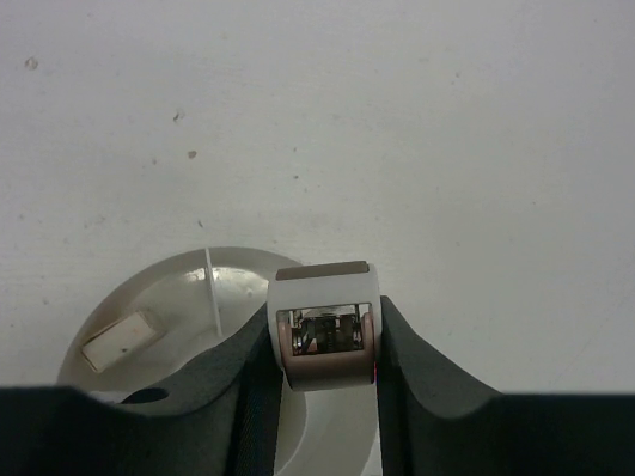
Judging by the image, how wide do you think the small eraser is? Use centimetres. Number only. -> 1.7
I want to know how far the small eraser is from the camera. Use centimetres. Number only. -> 21.7
